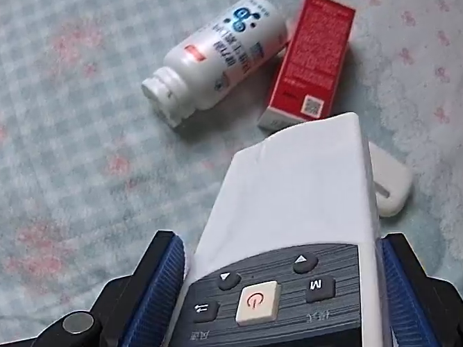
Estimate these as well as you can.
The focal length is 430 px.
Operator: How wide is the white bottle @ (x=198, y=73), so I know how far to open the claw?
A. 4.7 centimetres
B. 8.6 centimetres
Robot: A
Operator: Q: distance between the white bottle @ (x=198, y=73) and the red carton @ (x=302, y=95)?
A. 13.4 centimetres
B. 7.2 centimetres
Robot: B
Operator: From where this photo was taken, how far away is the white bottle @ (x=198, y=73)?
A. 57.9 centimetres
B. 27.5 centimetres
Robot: B
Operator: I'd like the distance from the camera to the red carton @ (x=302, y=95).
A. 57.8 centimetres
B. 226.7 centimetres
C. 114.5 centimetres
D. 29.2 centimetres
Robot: D
